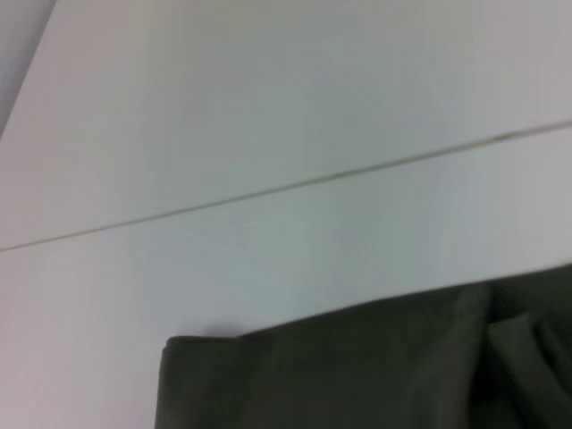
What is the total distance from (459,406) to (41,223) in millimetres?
514

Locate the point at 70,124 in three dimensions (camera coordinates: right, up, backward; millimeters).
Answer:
(-280, 115, -690)

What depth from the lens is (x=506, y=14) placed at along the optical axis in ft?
1.177

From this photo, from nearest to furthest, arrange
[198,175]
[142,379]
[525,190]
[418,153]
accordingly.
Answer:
[525,190] → [418,153] → [142,379] → [198,175]

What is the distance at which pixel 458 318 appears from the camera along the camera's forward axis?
0.288m

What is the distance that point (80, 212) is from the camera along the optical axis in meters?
0.579

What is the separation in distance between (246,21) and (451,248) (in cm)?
34.9

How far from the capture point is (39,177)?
67.4 centimetres

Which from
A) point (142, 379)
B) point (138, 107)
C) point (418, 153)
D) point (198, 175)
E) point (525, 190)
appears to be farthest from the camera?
point (138, 107)

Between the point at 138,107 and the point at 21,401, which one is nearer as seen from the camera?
the point at 21,401

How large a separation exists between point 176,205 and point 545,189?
1.009ft

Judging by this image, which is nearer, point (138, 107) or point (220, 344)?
point (220, 344)

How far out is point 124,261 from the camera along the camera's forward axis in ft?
1.620

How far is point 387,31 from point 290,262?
0.638ft

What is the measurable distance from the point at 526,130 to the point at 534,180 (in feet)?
0.114

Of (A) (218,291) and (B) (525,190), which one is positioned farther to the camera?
(A) (218,291)

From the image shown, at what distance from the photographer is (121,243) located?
0.509 meters

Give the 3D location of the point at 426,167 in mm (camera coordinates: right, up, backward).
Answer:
(85, 30, -343)

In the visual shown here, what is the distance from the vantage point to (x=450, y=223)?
0.316 metres

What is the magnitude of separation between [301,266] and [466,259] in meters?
0.113

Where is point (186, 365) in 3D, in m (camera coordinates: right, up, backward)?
(-0.075, -0.107, -0.388)

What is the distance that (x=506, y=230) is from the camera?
295 millimetres

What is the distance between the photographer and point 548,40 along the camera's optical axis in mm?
332
